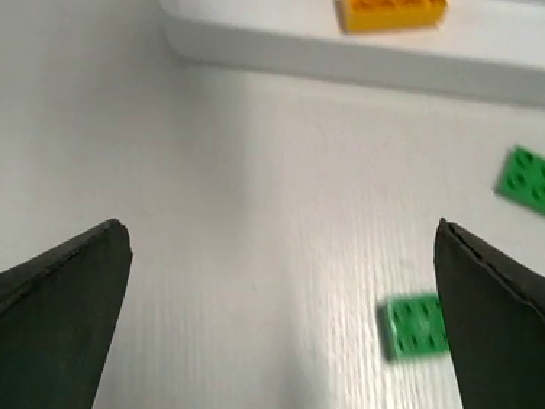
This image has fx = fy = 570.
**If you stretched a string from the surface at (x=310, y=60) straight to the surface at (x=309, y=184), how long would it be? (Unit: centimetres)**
7.6 centimetres.

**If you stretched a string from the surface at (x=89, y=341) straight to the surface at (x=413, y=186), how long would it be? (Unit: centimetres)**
24.5 centimetres.

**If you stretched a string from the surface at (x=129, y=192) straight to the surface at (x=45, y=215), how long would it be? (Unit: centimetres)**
4.8 centimetres.

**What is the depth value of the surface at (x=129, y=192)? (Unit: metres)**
0.334 metres.

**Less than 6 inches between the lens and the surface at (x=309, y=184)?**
Nope.

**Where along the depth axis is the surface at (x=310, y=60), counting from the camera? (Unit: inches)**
13.4 inches.

